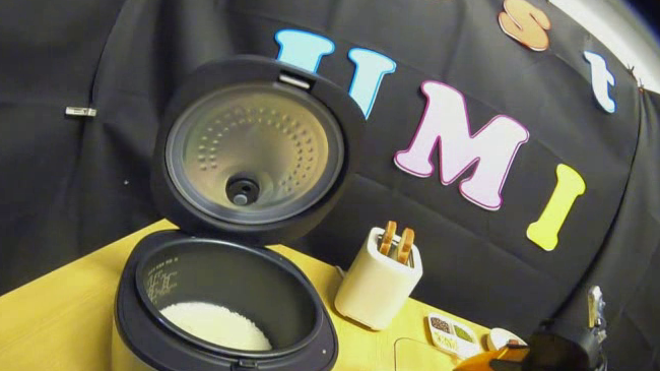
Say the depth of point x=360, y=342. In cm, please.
54.6 centimetres

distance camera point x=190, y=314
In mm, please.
360 millimetres

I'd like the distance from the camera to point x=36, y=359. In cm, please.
20.4 centimetres

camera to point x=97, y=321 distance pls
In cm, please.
32.1 centimetres

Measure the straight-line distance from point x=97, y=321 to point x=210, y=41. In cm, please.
89.0 centimetres

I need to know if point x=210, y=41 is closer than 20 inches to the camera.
nope

